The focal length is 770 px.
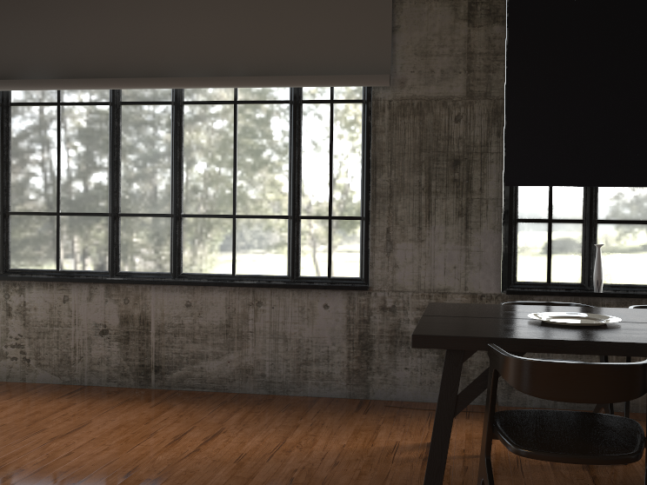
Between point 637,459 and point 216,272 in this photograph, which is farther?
point 216,272

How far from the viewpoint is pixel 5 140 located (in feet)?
24.5

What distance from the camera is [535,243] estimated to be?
6568 millimetres

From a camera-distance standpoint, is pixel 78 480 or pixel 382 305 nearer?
pixel 78 480

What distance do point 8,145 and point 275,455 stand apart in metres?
4.26

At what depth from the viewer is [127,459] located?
5.06 metres

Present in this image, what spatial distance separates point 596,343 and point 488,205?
296cm

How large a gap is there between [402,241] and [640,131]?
2.19 meters

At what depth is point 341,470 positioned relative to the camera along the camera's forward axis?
4838 mm

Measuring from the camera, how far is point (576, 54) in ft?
21.0

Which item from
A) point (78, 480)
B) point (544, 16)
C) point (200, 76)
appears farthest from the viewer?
point (200, 76)

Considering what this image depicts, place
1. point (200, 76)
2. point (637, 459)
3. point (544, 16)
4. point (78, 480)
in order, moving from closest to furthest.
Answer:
1. point (637, 459)
2. point (78, 480)
3. point (544, 16)
4. point (200, 76)

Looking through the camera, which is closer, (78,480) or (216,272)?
(78,480)

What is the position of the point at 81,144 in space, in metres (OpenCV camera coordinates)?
(-2.27, -0.92, 7.34)

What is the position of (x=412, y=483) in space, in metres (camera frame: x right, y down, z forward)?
(0.53, 1.44, 4.60)

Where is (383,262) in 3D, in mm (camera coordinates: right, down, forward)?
(529, 171, 6723)

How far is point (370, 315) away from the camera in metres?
6.75

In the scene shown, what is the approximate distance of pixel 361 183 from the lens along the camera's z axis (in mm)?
6847

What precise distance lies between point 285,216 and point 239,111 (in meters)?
1.05

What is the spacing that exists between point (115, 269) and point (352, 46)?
9.84 ft

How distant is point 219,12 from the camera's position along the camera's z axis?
691 cm

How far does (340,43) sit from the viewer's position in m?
6.71

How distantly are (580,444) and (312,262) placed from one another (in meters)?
3.81
